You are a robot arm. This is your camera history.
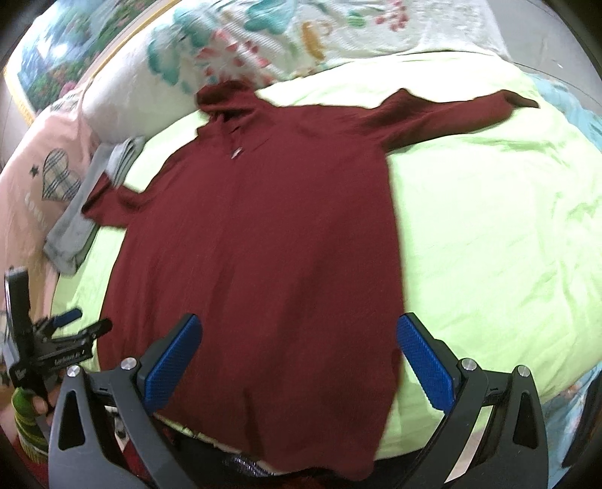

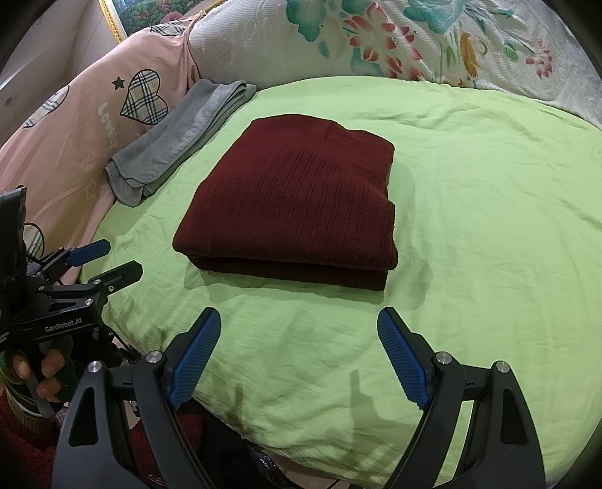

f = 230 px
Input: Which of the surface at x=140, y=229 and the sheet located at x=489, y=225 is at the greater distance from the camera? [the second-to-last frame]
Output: The surface at x=140, y=229
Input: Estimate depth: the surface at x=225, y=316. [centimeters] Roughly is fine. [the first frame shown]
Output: 21 cm
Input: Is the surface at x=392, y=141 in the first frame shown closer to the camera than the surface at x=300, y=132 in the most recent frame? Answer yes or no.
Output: Yes
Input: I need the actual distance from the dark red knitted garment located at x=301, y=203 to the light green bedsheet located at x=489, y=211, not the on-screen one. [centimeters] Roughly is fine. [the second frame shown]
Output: 21 cm
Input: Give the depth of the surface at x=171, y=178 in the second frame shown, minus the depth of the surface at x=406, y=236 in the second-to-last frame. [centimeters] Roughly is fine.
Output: 31 cm
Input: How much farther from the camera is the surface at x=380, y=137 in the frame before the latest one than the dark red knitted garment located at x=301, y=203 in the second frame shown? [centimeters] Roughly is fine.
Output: 6 cm
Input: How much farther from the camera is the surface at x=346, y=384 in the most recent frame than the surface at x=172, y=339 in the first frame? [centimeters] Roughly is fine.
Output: 8 cm
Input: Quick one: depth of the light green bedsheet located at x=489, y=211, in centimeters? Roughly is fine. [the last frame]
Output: 19 cm
